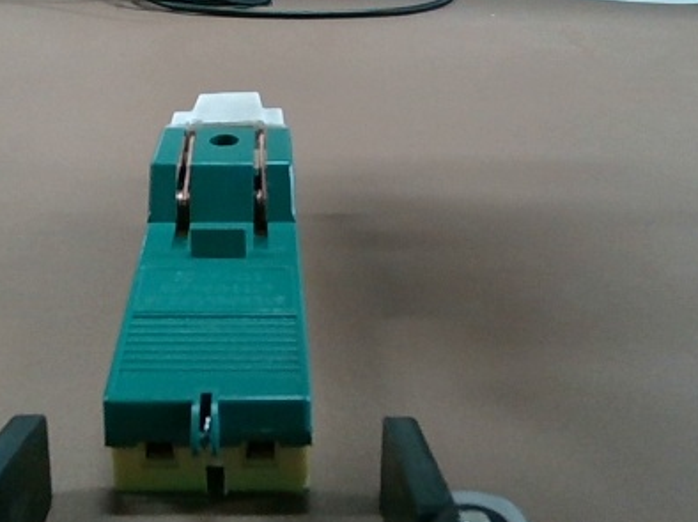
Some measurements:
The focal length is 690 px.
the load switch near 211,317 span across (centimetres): 4.3
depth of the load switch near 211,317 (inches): 6.4
